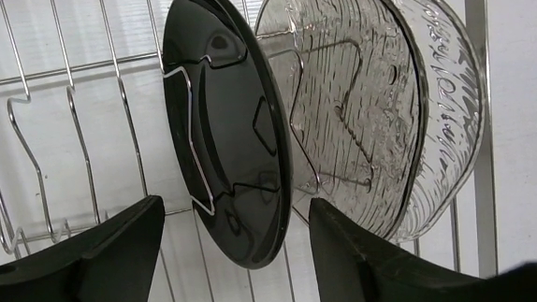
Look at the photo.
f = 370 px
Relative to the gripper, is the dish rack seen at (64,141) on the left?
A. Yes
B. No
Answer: A
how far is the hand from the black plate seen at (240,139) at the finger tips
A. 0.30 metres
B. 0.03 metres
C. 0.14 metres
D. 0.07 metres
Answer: B
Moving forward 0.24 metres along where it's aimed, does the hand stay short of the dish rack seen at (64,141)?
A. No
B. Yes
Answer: A
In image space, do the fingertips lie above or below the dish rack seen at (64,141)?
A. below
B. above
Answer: A
